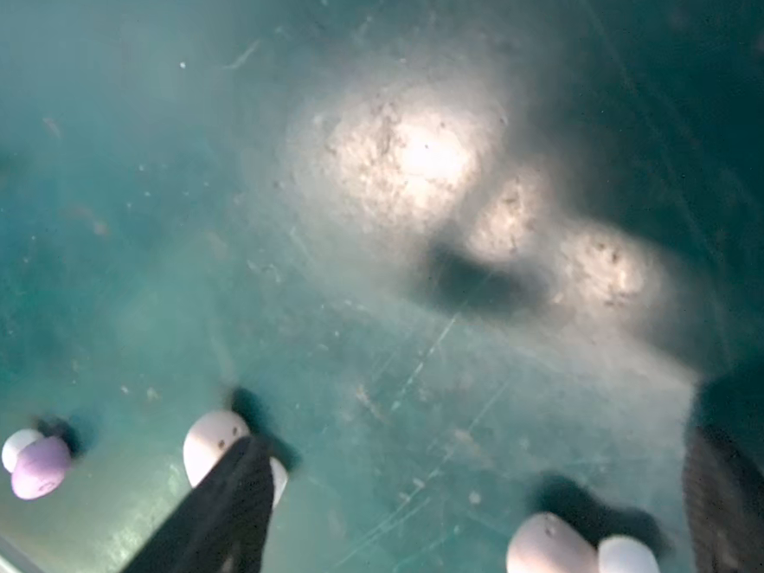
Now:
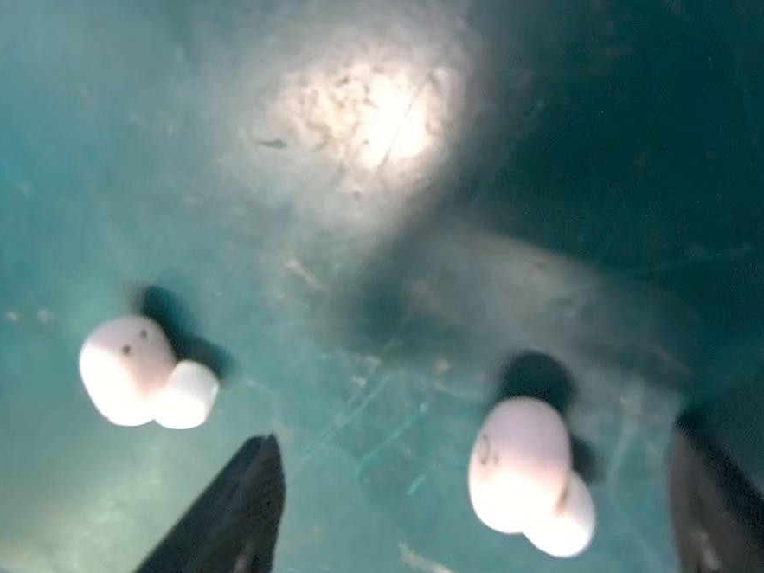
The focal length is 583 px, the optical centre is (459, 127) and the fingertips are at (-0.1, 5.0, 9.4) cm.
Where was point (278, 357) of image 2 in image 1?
[340, 464]
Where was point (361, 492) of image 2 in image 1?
out of view
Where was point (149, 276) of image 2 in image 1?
[242, 382]
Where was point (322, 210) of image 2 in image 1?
[389, 360]
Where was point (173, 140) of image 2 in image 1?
[278, 287]
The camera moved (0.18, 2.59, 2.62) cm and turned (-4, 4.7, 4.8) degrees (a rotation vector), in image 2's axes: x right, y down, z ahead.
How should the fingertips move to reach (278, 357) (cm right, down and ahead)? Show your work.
In image 1: (340, 464)
Lens distortion: small, but non-square pixels can throw off triangulation
Depth by eye ≈ 11.7 cm
Right of the camera ≈ -3.6 cm
Down from the camera ≈ 4.3 cm
Offset = (right, down, depth) − fingertips = (-3.6, 4.3, 11.7) − (-0.1, 5.0, 9.4) = (-3.5, -0.7, 2.3) cm
Is that point where the fingertips would close? no
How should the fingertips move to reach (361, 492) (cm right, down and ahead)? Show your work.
In image 1: out of view, so can't triangulate
Depth by eye ≈ 12.7 cm
Right of the camera ≈ -2.1 cm
Down from the camera ≈ 7.5 cm
Offset = (right, down, depth) − fingertips = (-2.1, 7.5, 12.7) − (-0.1, 5.0, 9.4) = (-2.0, 2.5, 3.3) cm
Is that point where the fingertips would close? no
